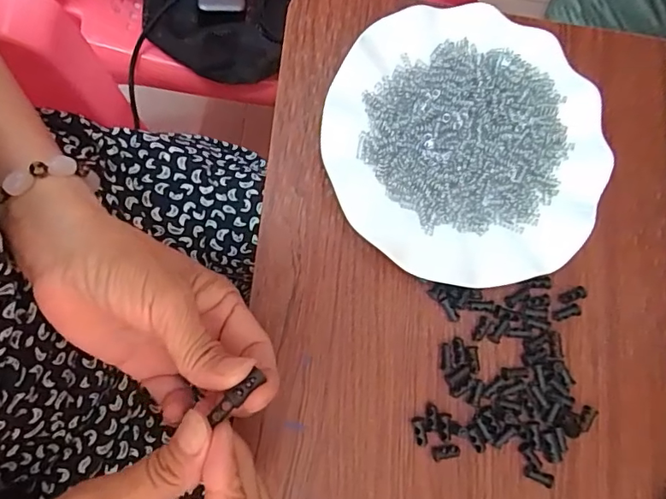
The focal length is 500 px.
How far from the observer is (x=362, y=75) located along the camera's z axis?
1.087ft

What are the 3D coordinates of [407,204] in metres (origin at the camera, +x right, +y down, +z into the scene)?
(0.049, -0.029, 0.331)

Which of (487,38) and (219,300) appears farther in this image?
(487,38)

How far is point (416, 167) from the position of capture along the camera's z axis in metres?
0.331

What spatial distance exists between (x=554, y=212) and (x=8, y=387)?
0.349 m

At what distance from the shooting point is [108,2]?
1.831 ft

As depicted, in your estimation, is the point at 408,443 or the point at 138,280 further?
the point at 408,443

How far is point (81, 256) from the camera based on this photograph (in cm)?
22.7

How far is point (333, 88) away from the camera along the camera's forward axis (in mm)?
327

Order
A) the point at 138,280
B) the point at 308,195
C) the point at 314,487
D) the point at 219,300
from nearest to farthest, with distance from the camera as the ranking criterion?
the point at 138,280, the point at 219,300, the point at 314,487, the point at 308,195

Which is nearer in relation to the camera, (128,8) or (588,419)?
(588,419)

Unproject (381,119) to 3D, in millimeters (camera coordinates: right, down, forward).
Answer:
(32, -86, 333)

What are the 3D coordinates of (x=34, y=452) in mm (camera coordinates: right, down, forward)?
(-212, 144, 355)

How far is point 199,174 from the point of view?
0.419 meters

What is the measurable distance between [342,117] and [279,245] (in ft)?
0.304

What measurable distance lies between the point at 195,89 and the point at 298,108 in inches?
11.27

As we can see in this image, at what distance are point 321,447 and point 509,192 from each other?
0.204 metres

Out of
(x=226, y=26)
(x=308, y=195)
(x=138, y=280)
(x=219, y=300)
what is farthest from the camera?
(x=226, y=26)

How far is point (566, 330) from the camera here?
33.9 centimetres

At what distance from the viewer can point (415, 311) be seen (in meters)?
0.331

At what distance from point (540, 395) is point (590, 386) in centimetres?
3.7

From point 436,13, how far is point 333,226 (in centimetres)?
16.0

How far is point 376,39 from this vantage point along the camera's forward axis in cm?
33.1
